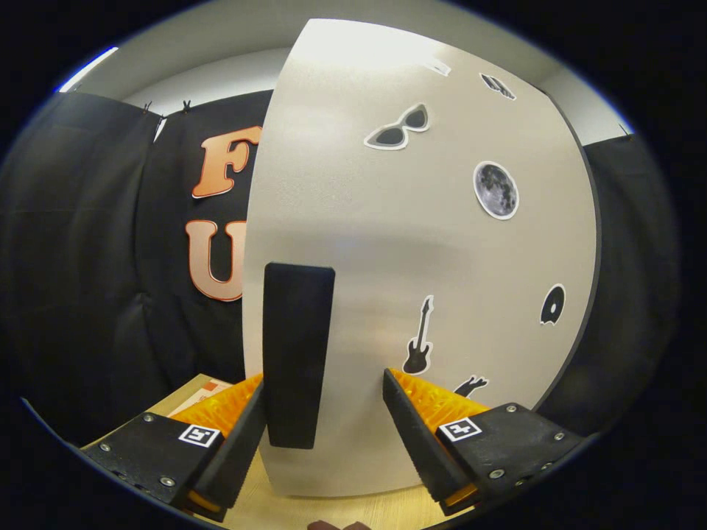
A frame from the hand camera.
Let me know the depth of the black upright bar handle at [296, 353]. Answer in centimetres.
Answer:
About 11.1 centimetres
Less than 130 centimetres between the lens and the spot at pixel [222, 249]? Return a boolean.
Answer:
True
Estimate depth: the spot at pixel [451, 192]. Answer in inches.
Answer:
About 5.4 inches
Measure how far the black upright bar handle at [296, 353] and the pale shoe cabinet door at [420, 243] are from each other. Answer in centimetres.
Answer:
About 9.7 centimetres
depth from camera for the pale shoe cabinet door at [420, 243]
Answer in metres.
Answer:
About 0.137 metres
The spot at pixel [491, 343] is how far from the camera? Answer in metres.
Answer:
About 0.145 metres
